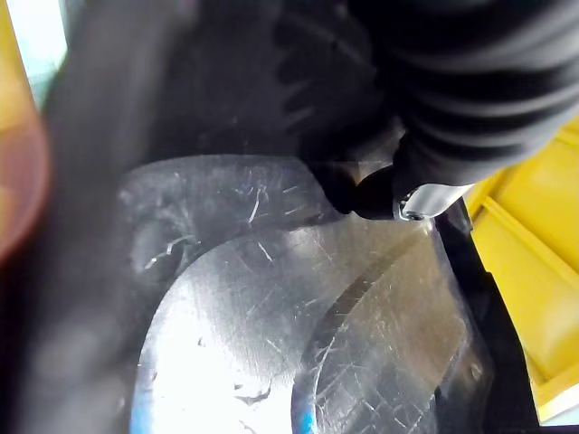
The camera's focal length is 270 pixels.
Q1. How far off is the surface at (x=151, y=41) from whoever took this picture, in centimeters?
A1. Depth: 7 centimeters.

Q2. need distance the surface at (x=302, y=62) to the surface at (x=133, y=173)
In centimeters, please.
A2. I'd say 6 centimeters.

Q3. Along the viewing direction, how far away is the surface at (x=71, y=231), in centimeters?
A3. Approximately 7 centimeters.

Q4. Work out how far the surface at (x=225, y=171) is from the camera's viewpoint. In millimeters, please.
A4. Depth: 99 millimeters.

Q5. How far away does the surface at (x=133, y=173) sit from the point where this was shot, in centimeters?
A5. The camera is 9 centimeters from the surface at (x=133, y=173).

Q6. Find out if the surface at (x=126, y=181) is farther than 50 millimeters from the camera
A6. yep

